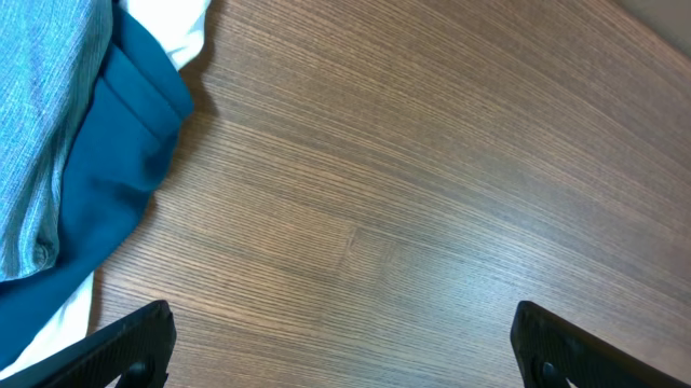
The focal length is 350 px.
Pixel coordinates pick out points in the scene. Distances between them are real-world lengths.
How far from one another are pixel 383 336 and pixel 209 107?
0.736 feet

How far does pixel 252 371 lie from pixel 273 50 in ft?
0.783

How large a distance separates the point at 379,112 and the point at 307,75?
62 mm

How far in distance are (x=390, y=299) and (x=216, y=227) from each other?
14.9cm

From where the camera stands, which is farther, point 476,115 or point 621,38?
point 621,38

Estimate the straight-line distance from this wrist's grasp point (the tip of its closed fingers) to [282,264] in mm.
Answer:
176

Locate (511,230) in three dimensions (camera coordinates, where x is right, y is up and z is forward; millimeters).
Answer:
(150, -32, 317)

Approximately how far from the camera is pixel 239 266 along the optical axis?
0.255m

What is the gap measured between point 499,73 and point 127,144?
0.939 feet

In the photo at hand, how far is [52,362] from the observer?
0.204ft

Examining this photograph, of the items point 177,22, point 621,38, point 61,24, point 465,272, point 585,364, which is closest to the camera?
point 585,364

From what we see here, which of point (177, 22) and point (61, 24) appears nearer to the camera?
point (61, 24)

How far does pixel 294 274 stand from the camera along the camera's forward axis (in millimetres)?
266

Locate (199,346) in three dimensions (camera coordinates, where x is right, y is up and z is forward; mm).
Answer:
(-106, -110, 252)

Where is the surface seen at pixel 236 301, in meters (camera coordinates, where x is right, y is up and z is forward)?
(-0.080, -0.078, 0.256)

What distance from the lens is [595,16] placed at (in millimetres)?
324

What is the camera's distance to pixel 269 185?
0.842 feet

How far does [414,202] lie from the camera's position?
28.9 cm

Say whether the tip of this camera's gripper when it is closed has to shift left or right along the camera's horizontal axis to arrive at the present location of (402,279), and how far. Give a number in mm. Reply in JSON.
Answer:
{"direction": "right", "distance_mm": 48}

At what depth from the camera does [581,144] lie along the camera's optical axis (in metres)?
0.331

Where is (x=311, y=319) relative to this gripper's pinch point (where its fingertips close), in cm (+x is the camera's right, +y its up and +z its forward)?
(-2.6, -6.4, 17.8)

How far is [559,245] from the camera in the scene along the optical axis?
0.334 meters

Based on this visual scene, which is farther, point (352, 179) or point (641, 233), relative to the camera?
point (641, 233)

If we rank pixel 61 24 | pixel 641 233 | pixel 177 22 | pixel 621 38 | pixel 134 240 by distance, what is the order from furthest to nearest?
pixel 641 233
pixel 621 38
pixel 134 240
pixel 177 22
pixel 61 24

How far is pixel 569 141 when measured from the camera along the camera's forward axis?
0.328m

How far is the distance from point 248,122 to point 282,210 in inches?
2.68

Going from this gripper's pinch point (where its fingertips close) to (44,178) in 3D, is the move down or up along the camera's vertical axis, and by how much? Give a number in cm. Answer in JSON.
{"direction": "up", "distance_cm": 4.2}
